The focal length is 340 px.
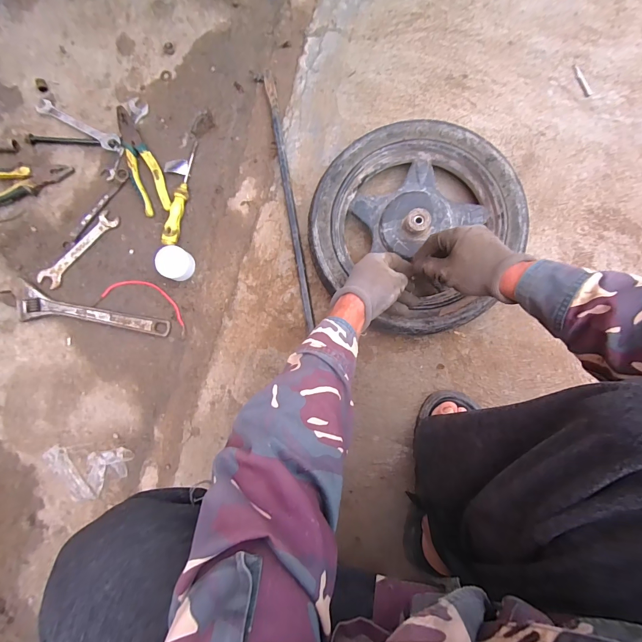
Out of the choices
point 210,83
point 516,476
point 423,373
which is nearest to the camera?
point 516,476

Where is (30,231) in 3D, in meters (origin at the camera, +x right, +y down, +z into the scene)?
(-0.511, -0.157, 0.592)

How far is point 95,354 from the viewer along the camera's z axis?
612 mm

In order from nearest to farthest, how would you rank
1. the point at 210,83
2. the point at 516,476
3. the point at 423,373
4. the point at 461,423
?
1. the point at 516,476
2. the point at 461,423
3. the point at 423,373
4. the point at 210,83

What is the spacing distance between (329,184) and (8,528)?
807 mm

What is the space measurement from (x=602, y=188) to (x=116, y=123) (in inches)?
33.68

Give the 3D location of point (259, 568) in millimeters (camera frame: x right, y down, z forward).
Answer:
(-41, 162, 221)

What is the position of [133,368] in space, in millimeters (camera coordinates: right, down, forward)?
(-347, 88, 623)

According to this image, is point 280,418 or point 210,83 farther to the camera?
point 210,83

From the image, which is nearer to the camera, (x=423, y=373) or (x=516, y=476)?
(x=516, y=476)

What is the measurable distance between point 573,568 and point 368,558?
0.43 meters

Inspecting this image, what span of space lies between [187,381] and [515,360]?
58.2cm

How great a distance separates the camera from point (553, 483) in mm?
238

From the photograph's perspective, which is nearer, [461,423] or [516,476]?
[516,476]

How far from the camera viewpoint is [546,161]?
1.898 ft

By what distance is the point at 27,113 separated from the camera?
0.59 meters

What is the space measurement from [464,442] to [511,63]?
64.3 cm

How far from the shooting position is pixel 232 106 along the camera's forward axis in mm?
643

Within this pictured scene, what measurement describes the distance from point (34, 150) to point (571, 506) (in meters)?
0.87

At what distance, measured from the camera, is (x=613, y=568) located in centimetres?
19.9

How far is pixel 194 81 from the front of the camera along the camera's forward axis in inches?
24.92

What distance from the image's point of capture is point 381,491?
1.876 ft

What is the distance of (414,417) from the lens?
572 mm
